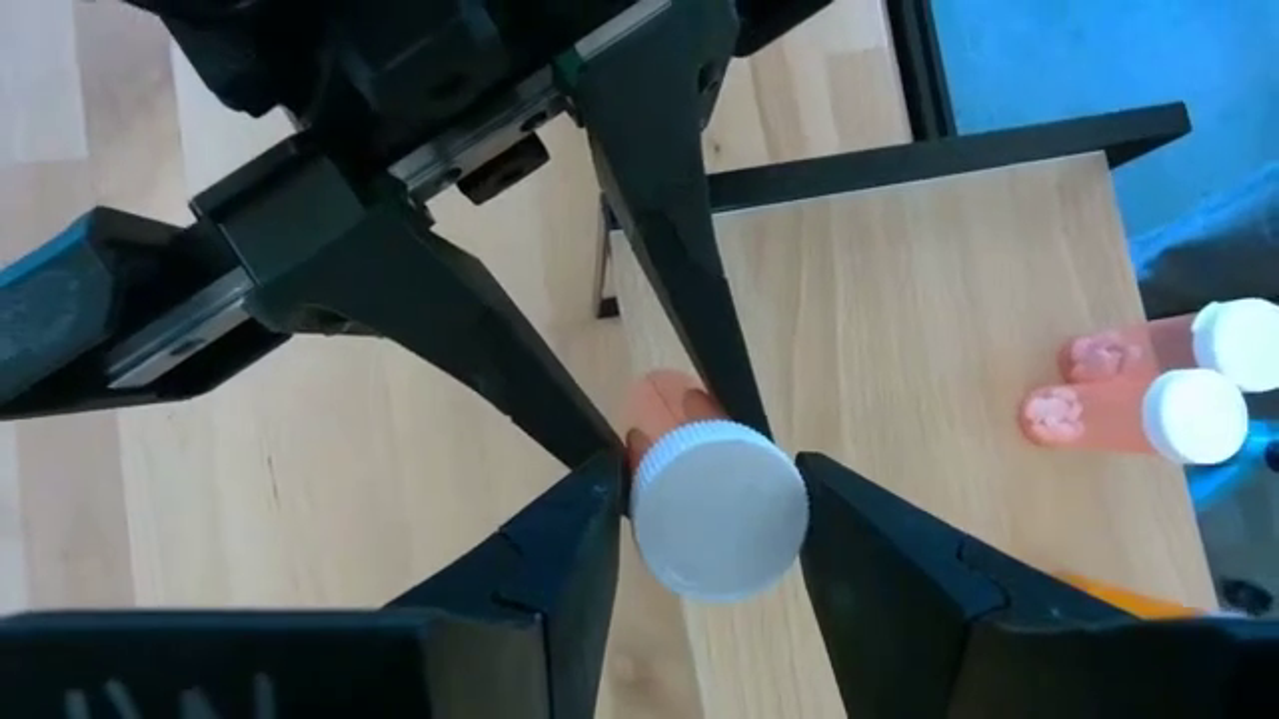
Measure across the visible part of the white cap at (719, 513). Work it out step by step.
Actual span ≈ 2.7 cm
Edges: (719, 420), (719, 602)
Apparent span = 602 − 420 = 182 px
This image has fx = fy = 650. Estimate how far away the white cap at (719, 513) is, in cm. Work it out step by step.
Distance = focal length × actual span / apparent span = 650 × 2.7 / 182 = 9.6 cm
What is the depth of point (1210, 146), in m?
1.274
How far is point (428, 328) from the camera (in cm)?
11.1
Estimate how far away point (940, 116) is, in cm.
39.8
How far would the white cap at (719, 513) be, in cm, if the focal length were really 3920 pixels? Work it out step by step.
Distance = focal length × actual span / apparent span = 3920 × 2.7 / 182 = 58.2 cm
